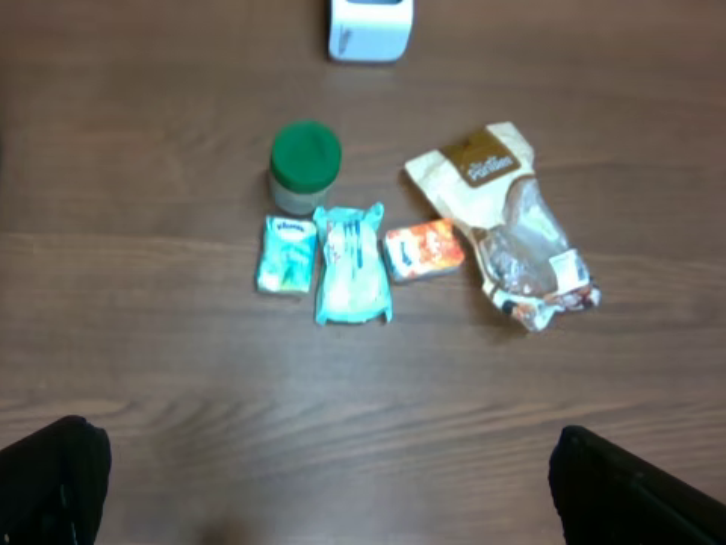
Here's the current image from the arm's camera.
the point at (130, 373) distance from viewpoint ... 452 millimetres
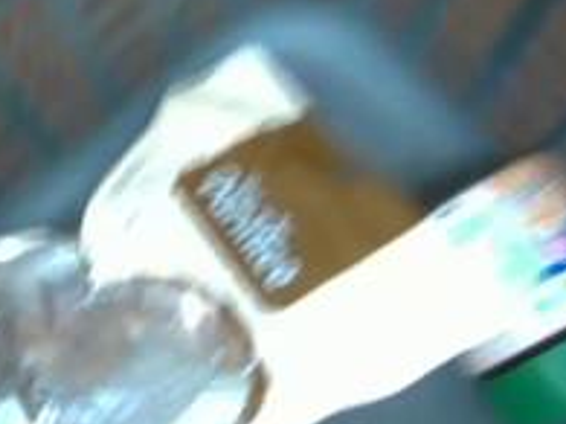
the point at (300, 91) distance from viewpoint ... 430 millimetres
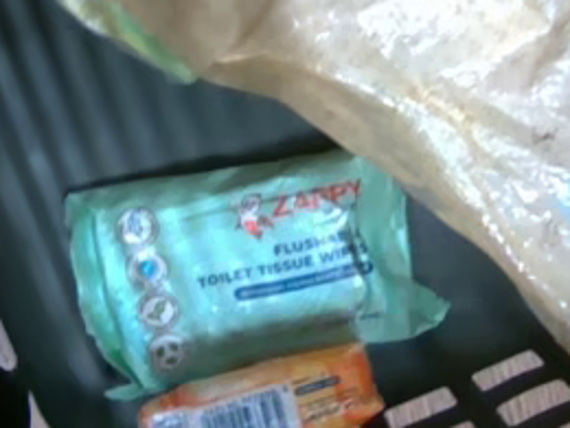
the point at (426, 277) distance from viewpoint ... 284 millimetres
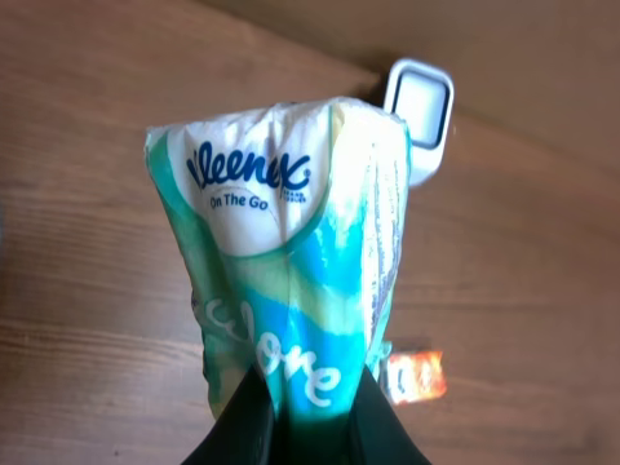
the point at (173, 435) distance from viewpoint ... 398 millimetres
